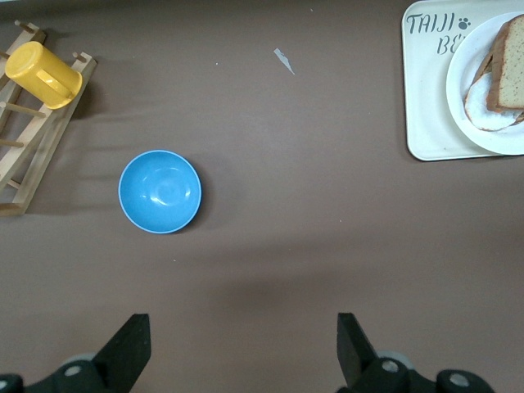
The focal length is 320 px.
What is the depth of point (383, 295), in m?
0.558
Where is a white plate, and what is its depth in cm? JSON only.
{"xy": [506, 141], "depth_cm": 53.5}
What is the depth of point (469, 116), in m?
0.528
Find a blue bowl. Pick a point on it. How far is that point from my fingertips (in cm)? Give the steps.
Where the fingertips would meet: pixel (244, 320), depth ~ 16.4 cm
Blue bowl: pixel (159, 186), depth ~ 54.6 cm
Ahead = object depth - fingertip depth = 54.6 - 16.4 = 38.2 cm
Right of the fingertips ~ -17.1 cm
Down from the fingertips ~ -8.6 cm
Total distance = sqrt(ahead**2 + right**2 + down**2) = sqrt(38.2**2 + (-17.1)**2 + (-8.6)**2) = 42.7 cm
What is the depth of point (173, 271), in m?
0.567
